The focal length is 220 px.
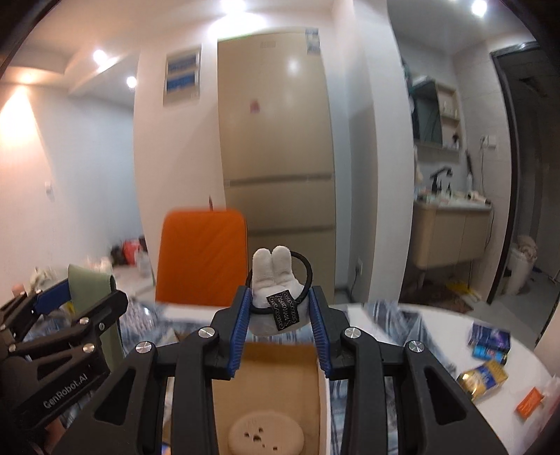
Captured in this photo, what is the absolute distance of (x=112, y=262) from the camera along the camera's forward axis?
7.640 ft

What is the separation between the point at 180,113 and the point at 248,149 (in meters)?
0.898

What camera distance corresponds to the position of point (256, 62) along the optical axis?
78.2 cm

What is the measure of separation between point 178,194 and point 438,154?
2135mm

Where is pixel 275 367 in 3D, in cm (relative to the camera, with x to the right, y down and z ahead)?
(-0.7, 19.6, 27.9)

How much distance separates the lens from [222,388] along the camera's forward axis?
9.36 inches

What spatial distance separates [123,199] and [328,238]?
3085 mm

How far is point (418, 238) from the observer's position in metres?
1.151

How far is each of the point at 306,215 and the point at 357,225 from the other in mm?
578

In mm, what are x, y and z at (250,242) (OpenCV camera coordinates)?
(-146, 32, 1050)

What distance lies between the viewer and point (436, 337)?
27.4 cm

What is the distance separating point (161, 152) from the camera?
1.398 m

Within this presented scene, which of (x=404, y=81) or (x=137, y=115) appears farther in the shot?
(x=137, y=115)

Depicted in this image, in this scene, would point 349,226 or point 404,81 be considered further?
point 349,226

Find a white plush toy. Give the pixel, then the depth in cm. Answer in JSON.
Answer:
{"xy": [275, 280], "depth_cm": 12.6}

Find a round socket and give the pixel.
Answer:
[264, 434]

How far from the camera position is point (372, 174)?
1.084 meters

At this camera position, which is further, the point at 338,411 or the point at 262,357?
the point at 262,357

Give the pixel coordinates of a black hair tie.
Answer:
(308,270)

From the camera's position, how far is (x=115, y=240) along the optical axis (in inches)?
97.62
